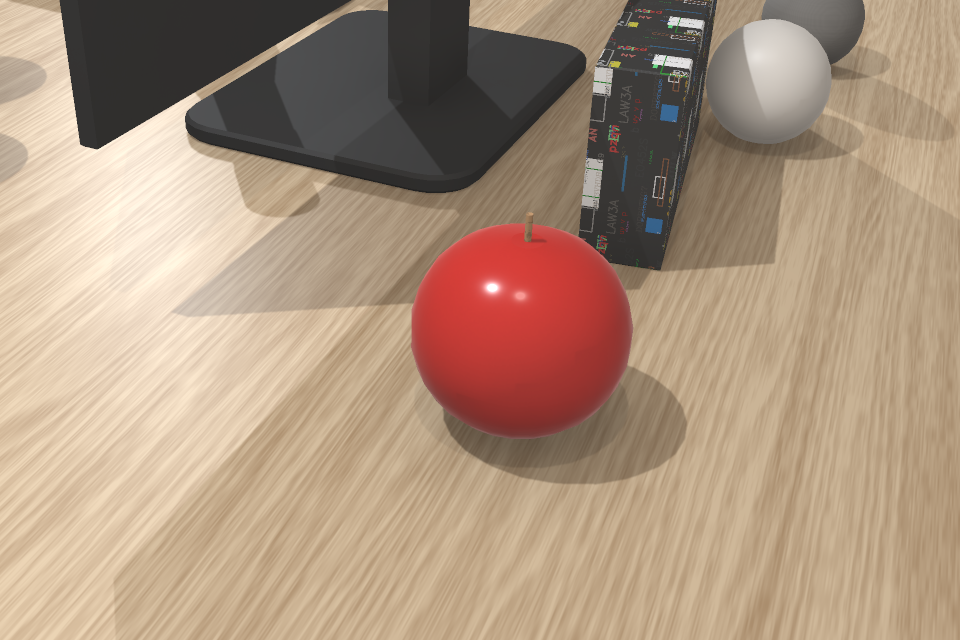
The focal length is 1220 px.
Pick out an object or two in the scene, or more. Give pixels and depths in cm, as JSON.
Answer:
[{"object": "ball", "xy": [768, 81], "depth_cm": 63.2}]

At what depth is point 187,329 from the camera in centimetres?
49.4

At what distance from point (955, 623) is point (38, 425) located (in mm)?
316

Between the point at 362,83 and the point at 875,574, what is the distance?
42.5 cm

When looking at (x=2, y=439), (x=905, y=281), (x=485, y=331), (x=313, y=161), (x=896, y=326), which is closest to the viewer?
(x=485, y=331)

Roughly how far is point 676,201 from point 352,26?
292 mm

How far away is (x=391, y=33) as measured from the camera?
2.172 ft

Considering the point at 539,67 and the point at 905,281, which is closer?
the point at 905,281

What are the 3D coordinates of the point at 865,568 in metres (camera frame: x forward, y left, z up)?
(0.393, -0.124, -0.080)

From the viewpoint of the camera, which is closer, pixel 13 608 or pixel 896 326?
pixel 13 608

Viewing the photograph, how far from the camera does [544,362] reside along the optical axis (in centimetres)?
39.9

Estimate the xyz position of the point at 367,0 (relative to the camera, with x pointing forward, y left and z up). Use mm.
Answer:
(858, 79, 225)

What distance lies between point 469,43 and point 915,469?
430 millimetres

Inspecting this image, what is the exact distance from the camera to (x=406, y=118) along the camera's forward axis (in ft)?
2.17

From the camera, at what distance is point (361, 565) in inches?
15.13

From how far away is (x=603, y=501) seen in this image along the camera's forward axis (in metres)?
0.41

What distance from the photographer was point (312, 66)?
0.72m

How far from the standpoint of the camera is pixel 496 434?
16.77 inches
